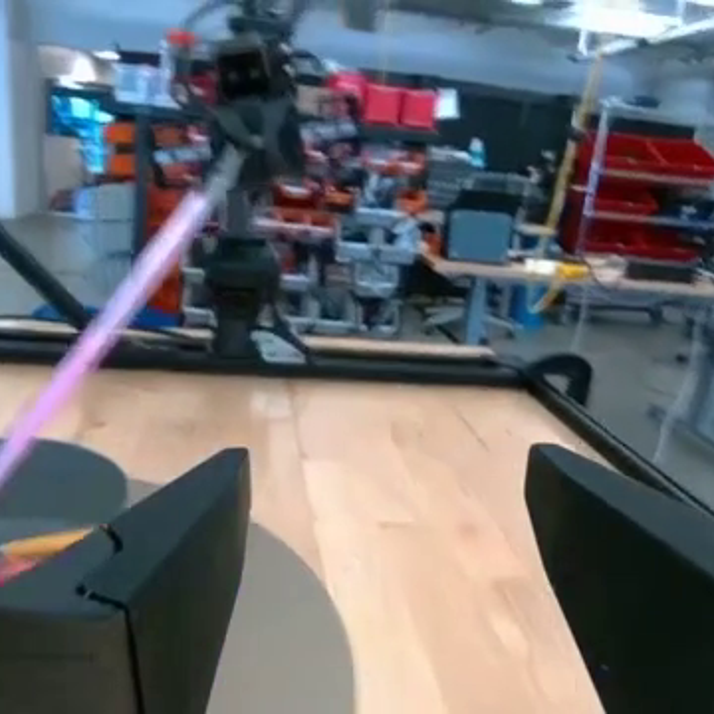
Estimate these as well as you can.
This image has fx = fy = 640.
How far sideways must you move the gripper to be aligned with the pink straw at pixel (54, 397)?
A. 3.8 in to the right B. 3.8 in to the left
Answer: B.
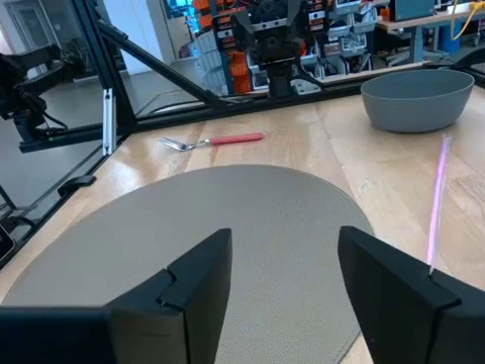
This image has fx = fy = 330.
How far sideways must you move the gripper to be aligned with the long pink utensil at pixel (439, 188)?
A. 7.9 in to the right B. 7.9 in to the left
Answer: A.
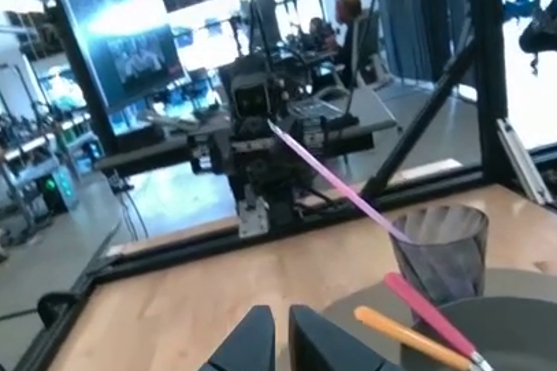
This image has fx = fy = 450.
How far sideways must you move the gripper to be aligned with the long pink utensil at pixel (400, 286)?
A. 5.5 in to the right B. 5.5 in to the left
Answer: A.
